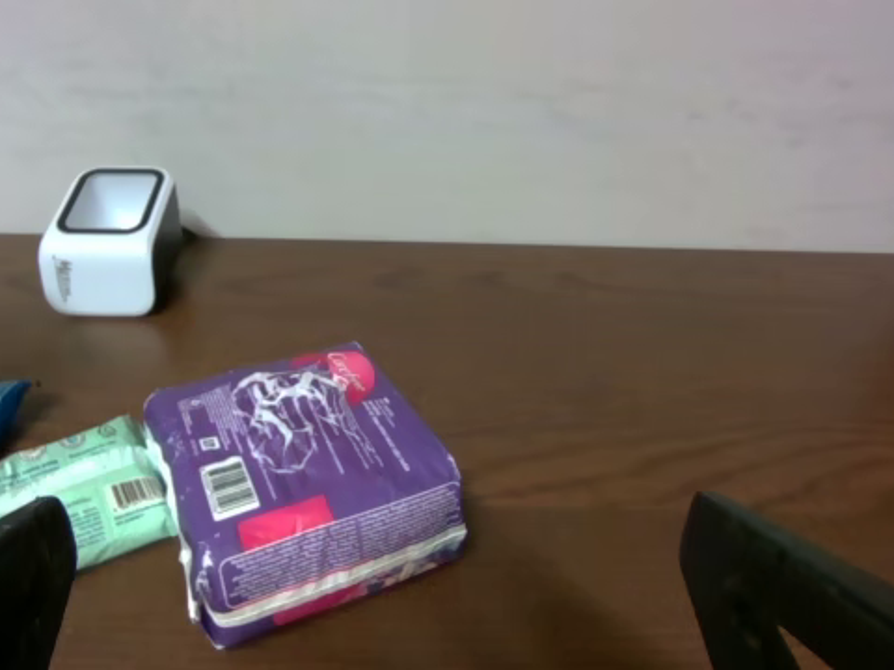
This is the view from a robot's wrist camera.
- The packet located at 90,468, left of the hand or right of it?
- left
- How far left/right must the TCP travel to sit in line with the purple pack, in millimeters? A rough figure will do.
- left 24 millimetres
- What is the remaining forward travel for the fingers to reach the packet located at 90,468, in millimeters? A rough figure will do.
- approximately 164 millimetres
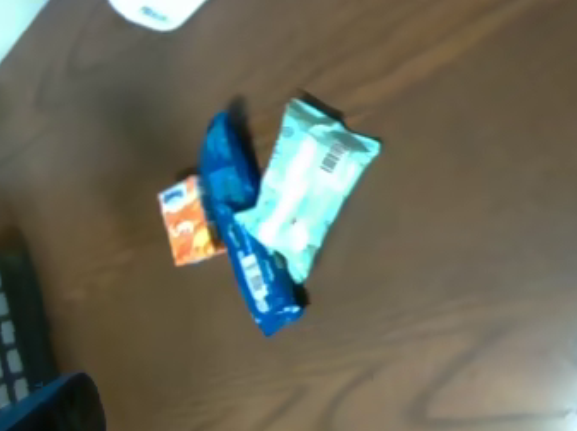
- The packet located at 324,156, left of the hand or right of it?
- left
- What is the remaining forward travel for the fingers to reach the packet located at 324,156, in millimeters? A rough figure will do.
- approximately 321 millimetres
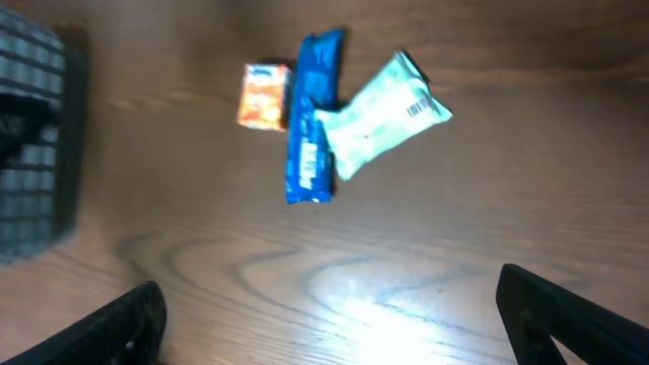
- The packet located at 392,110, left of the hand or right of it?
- right
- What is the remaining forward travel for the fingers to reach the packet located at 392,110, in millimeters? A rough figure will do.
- approximately 254 millimetres
